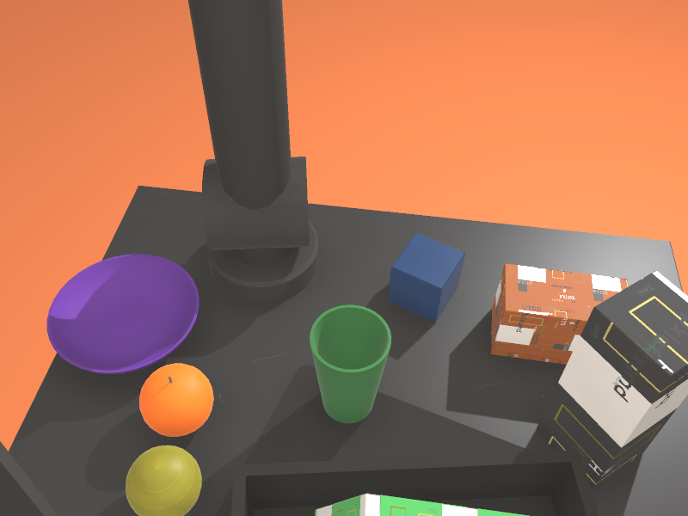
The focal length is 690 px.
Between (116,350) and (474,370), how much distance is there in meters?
0.390

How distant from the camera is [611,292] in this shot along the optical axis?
0.714 m

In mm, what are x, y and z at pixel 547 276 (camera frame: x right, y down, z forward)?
(216, 20, 728)

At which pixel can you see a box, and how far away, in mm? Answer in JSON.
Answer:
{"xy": [545, 310], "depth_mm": 697}

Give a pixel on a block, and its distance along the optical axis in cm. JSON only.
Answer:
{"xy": [425, 277], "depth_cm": 74.8}

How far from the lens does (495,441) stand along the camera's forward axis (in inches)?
26.97

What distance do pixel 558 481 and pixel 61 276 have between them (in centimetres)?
151.5

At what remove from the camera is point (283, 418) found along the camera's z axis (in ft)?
2.291

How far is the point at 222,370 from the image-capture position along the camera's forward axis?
738mm

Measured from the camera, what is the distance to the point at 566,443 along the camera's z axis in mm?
659

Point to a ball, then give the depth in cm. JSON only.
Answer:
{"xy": [163, 482], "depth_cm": 58.9}

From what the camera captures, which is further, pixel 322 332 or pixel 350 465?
pixel 322 332

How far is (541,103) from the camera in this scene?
2344 mm

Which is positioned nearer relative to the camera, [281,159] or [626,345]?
[626,345]

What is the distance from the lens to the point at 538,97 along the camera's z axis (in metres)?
2.367

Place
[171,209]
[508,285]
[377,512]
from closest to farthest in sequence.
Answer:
[377,512] → [508,285] → [171,209]

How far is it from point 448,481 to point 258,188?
0.335 m

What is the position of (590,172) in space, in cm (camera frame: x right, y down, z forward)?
(75.9, -26.3, 211.2)

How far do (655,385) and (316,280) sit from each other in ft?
1.349

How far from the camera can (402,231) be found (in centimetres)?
87.9
